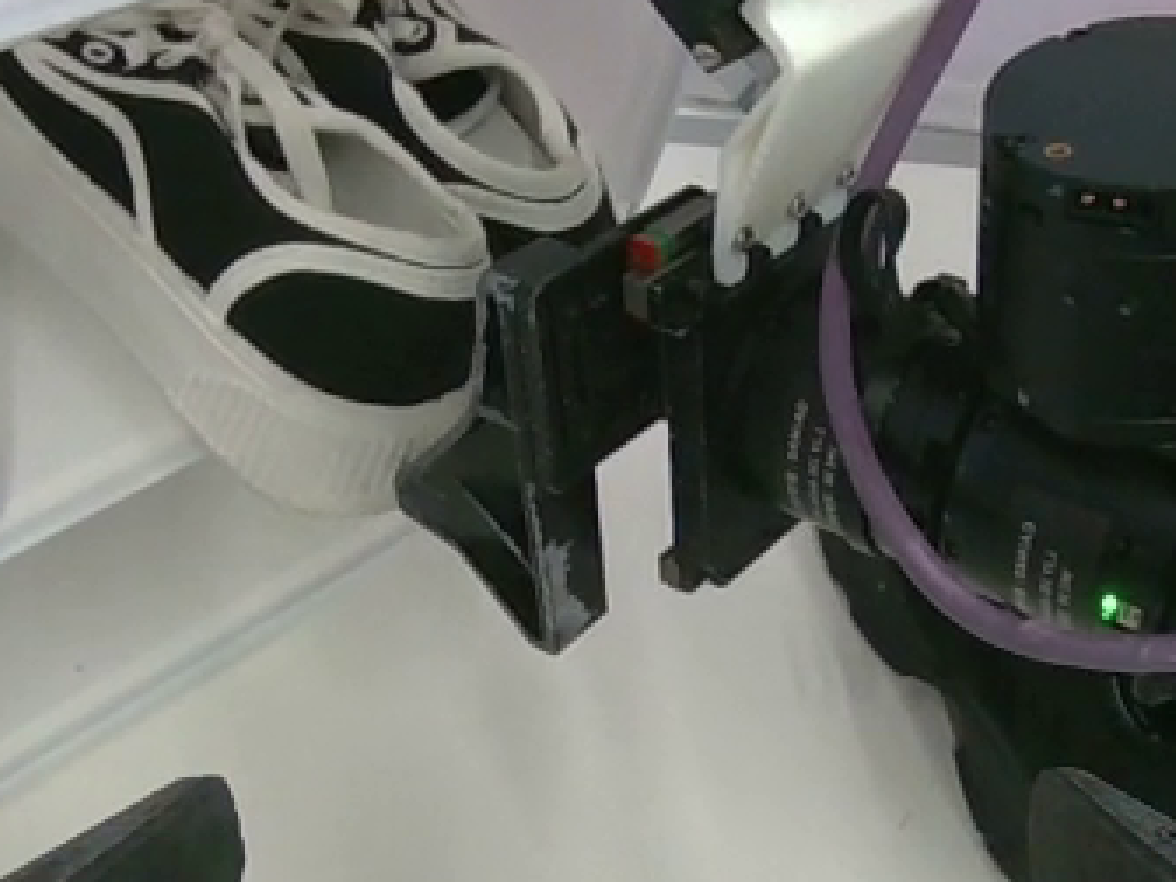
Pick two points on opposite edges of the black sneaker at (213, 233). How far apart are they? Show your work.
True span ≈ 8.7 cm
Edges: (116, 331), (339, 108)
Span in pixels = √((339 - 116)² + (331 - 108)²) = 315 px
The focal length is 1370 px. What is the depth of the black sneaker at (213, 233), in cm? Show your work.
Distance = focal length × true span / span in pixels = 1370 × 8.7 / 315 = 37.8 cm
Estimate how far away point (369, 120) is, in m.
0.38
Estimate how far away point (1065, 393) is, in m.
0.24
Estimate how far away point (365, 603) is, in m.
0.56
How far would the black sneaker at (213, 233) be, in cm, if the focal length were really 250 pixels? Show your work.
Distance = focal length × true span / span in pixels = 250 × 8.7 / 315 = 6.9 cm
